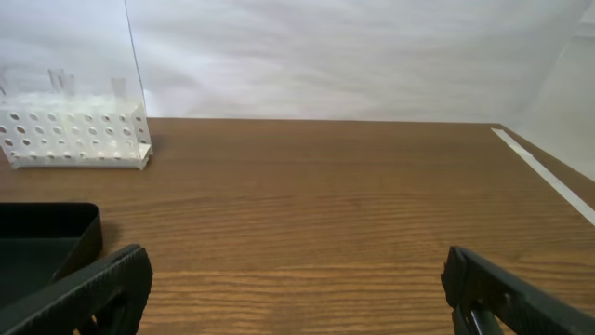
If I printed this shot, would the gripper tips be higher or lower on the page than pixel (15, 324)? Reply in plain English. In the shot, the gripper tips appear higher than pixel (15, 324).
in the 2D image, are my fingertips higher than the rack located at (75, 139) No.
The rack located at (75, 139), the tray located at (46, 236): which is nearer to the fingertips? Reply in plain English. Given the rack located at (75, 139) and the tray located at (46, 236), the closer one to the gripper is the tray.
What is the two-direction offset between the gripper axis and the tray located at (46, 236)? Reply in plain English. To line the gripper up with the tray located at (46, 236) in its own frame, it should move 267 mm to the left and 140 mm down.
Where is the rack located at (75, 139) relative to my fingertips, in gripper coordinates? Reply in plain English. In the end effector's own frame, reaching the rack located at (75, 139) takes a move of 311 mm to the left, 86 mm down and 310 mm forward.
